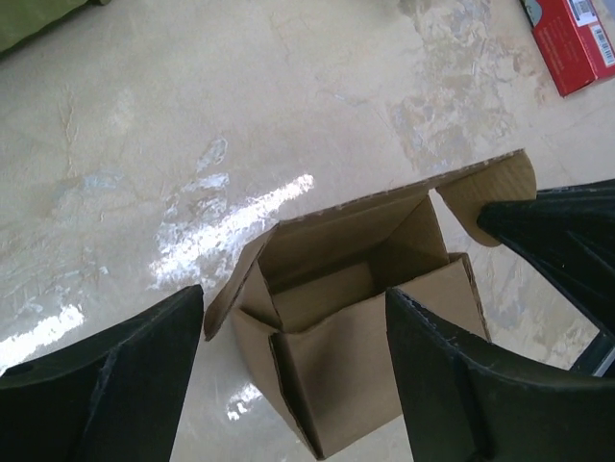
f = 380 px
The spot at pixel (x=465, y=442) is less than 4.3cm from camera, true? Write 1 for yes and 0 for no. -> 0
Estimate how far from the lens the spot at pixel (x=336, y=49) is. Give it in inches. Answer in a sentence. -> Along the camera's viewing axis, the spot at pixel (x=336, y=49) is 12.6in out.
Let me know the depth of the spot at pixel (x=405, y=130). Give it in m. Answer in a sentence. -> The distance from the camera to the spot at pixel (x=405, y=130) is 0.331m.
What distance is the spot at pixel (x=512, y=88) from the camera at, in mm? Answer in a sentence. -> The range from the camera to the spot at pixel (x=512, y=88) is 388mm.
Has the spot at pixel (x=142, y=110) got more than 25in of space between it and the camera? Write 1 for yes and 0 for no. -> 0
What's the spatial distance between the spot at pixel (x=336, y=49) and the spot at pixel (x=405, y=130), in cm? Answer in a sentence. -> A string stretched from the spot at pixel (x=336, y=49) to the spot at pixel (x=405, y=130) would measure 9.2cm.
